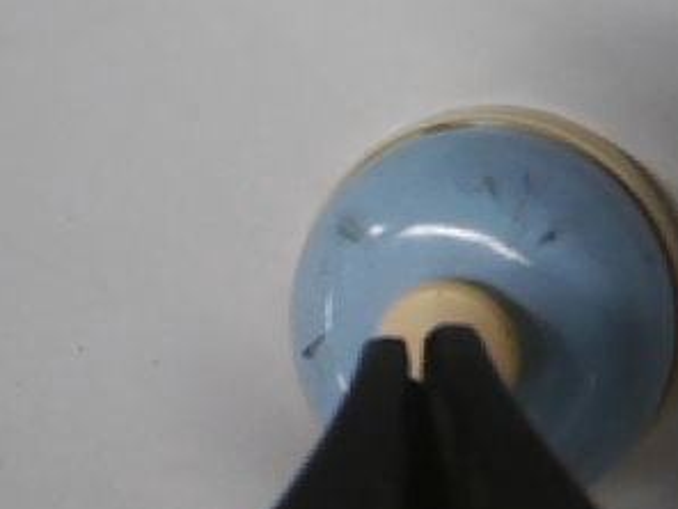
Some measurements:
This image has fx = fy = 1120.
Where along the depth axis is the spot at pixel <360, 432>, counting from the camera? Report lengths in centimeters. Around 9.4 cm
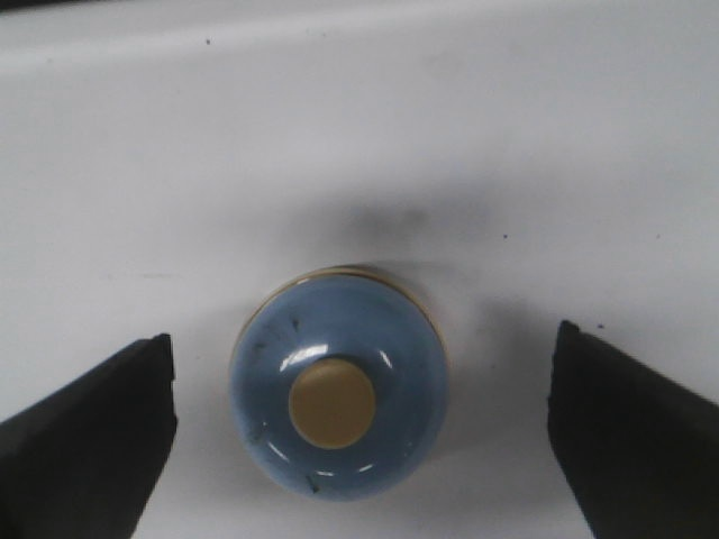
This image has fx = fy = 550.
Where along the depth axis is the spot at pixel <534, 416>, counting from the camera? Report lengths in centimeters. Around 17.0 cm
